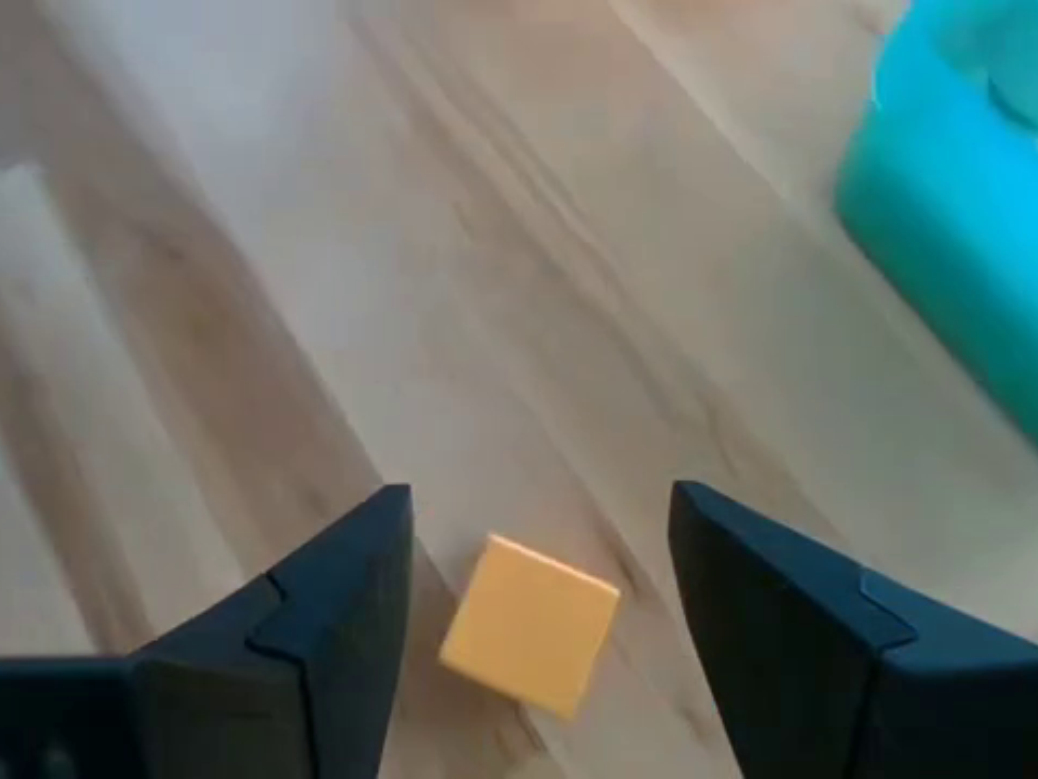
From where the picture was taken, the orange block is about 15 centimeters away.
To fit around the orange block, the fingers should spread 3 centimeters.
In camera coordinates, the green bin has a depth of 15 centimeters.
